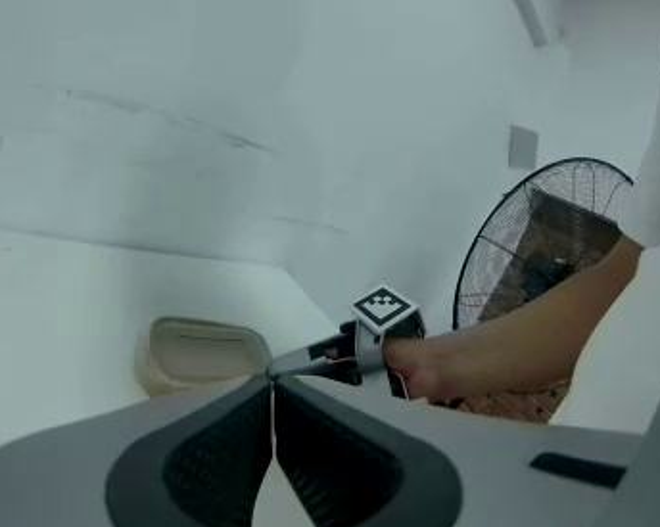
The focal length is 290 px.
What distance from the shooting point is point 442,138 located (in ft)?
2.983

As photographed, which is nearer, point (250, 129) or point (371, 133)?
point (250, 129)

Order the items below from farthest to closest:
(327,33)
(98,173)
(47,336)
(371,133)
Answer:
(371,133) > (327,33) > (98,173) > (47,336)

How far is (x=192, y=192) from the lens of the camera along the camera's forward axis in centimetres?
54.7

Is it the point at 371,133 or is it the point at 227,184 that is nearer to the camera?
the point at 227,184

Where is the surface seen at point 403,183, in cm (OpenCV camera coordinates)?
(23.7, -25.0, 90.0)

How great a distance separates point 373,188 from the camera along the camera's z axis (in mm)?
834

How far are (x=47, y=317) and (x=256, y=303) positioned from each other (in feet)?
1.246

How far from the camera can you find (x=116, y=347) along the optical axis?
31.9cm

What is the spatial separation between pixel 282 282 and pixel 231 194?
0.853 feet

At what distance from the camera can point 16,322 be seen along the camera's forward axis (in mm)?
247

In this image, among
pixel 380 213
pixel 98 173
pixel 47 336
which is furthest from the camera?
pixel 380 213

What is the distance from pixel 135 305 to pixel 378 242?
0.750m

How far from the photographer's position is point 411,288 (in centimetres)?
122.4

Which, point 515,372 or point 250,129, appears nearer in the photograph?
point 515,372

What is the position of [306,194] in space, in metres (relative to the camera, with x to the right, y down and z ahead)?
(-0.058, -0.174, 0.713)

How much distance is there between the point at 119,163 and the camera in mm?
429

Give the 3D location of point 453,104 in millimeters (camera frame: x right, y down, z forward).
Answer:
(425, -512, 868)

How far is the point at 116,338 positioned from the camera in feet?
1.086

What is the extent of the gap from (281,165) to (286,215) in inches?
5.10

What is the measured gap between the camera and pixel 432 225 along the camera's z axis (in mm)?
1096

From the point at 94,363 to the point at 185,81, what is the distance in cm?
49.2

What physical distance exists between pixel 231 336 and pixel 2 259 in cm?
42.7
